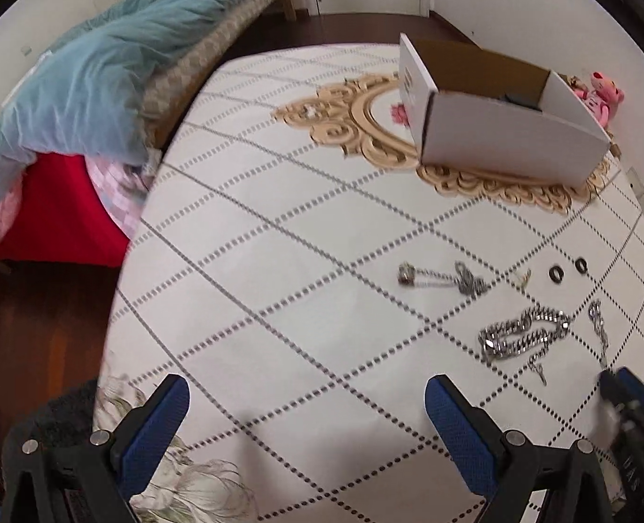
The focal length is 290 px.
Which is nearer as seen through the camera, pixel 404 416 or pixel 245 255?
pixel 404 416

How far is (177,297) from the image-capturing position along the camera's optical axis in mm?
182

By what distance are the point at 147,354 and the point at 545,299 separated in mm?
280

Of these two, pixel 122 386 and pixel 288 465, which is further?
pixel 122 386

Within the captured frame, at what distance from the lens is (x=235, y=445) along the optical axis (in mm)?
136

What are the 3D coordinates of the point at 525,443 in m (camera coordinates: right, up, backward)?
(0.061, -0.050, -0.055)

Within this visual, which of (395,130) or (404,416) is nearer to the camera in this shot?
(404,416)

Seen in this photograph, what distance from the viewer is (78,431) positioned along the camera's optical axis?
0.421ft

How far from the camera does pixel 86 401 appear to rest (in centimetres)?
14.9

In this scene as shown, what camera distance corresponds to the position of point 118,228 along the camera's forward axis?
0.396 meters

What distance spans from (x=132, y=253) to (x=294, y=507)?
8.83 inches

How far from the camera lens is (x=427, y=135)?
186 mm

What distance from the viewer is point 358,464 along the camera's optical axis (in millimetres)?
127

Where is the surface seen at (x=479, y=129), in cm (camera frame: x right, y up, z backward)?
(11.3, 9.7, -17.0)

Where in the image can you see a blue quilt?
(82, 100)

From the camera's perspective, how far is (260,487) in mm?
123

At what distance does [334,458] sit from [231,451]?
6.0 cm

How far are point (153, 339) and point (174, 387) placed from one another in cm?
9.9
